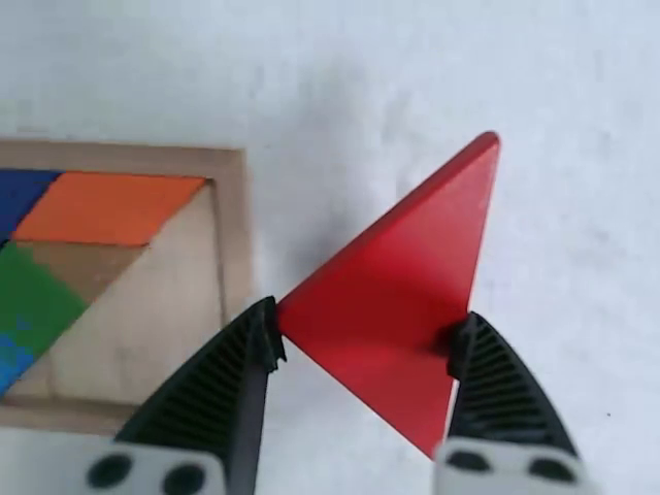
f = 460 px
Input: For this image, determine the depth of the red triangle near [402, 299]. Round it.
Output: The red triangle near [402, 299] sits about 12 cm away.
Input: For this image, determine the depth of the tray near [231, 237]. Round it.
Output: The tray near [231, 237] sits about 16 cm away.
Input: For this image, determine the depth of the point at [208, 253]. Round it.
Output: The point at [208, 253] sits about 16 cm away.
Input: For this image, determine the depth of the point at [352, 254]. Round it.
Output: The point at [352, 254] sits about 11 cm away.
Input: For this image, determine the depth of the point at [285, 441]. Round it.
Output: The point at [285, 441] sits about 19 cm away.
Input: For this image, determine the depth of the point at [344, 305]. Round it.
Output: The point at [344, 305] sits about 12 cm away.
